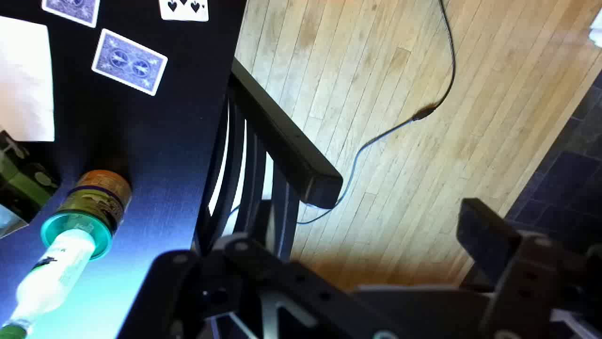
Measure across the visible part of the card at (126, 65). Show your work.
Physical size ≈ 6.3 cm
Endpoints: (120, 82), (136, 42)
Size in pixels = √((136 − 120)² + (82 − 42)²) = 43 px
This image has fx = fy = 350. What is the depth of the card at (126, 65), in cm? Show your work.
Depth = focal length × physical size / size in pixels = 350 × 6.3 / 43 = 51.3 cm
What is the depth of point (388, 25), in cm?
132.1
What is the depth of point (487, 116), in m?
1.594
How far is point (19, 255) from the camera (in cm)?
59.3
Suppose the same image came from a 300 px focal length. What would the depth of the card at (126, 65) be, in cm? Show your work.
Depth = focal length × physical size / size in pixels = 300 × 6.3 / 43 = 44.0 cm
